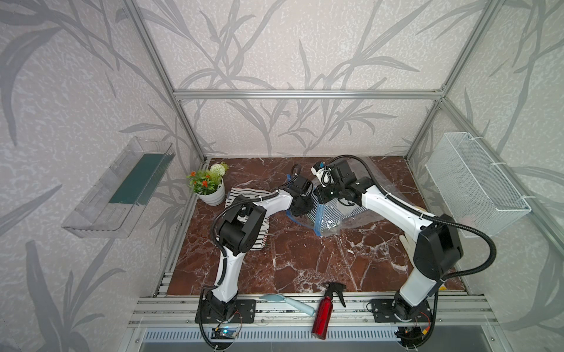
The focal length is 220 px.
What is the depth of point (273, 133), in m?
1.148
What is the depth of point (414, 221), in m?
0.492
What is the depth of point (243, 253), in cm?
54.7
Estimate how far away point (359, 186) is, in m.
0.626
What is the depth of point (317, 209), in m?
0.845
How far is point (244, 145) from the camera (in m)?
1.215
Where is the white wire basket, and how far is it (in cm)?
(477, 193), 65.6 cm
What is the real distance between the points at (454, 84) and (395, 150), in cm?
42.6
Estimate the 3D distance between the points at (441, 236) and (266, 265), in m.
0.616
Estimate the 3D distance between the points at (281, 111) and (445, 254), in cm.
85.7
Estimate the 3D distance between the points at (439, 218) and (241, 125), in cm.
94.1
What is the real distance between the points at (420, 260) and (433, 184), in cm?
49.9
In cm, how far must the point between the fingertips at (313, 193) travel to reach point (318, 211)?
7.7
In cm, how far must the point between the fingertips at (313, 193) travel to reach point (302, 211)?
9.2
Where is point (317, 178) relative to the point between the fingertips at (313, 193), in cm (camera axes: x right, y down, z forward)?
1.1, -6.1, -8.4
